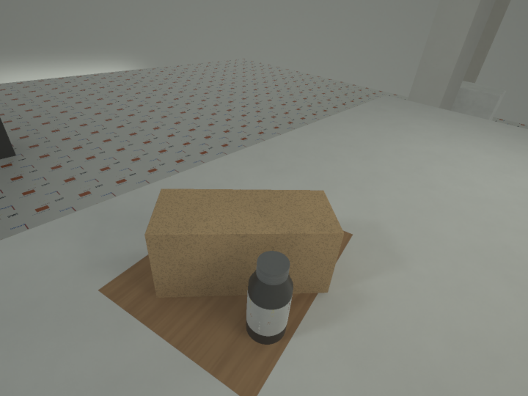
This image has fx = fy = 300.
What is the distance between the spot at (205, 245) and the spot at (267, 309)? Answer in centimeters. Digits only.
8.8
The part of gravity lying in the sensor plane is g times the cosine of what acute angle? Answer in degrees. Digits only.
33
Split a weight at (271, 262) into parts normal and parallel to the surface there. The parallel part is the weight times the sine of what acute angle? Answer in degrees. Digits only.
0
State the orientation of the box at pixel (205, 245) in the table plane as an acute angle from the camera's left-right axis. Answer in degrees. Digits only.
5
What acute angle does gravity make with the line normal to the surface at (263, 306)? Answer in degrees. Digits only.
89
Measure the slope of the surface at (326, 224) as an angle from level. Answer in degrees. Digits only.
0
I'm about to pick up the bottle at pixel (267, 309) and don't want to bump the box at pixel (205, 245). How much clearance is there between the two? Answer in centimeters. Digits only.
1.8
